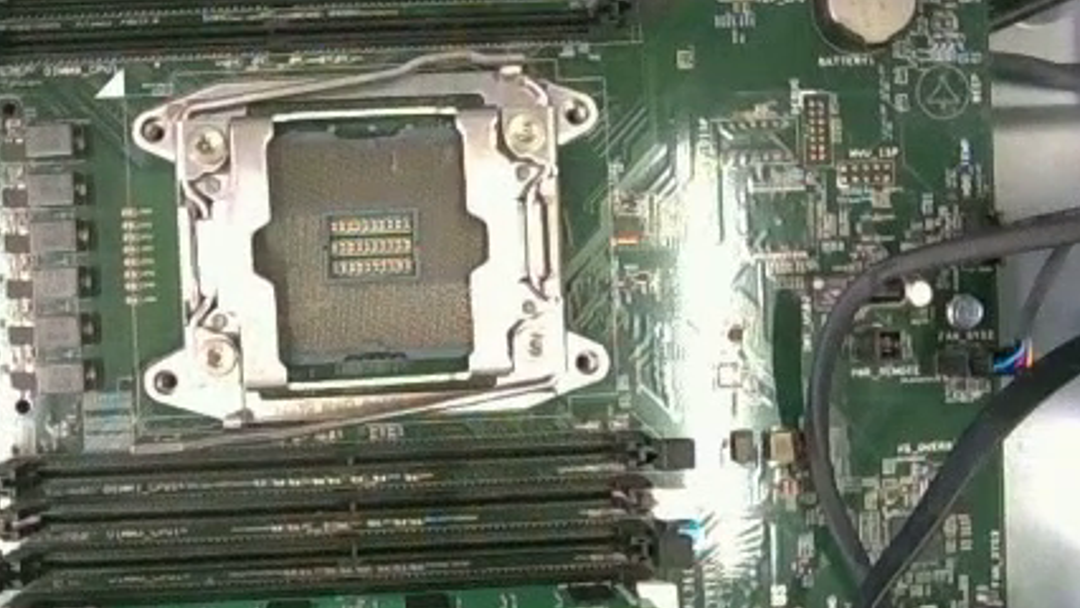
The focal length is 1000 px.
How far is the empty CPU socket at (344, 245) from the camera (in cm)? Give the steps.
True span ~ 8.1 cm
Edge pixels: (188, 252), (558, 236)
Span in pixels = sqrt((558 - 188)**2 + (252 - 236)**2) = 370 px
Depth = focal length * true span / span in pixels = 1000 * 8.1 / 370 = 21.9 cm
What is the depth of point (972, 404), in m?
0.227
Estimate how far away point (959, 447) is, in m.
0.210
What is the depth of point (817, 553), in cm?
22.7
